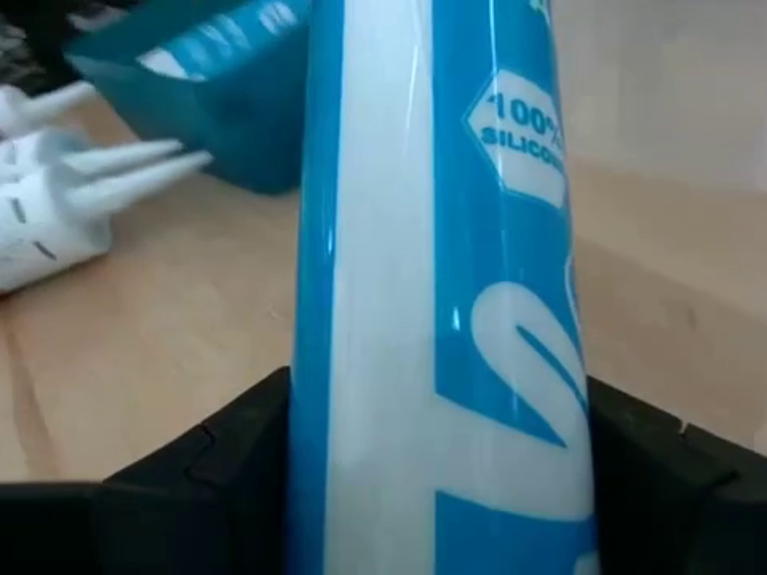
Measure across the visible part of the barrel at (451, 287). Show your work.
True span ~ 4.3 cm
Edge pixels: (298, 287), (574, 287)
Apparent span = 574 - 298 = 276 px
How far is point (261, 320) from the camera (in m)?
0.21
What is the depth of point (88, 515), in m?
0.04
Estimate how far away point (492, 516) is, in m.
0.06
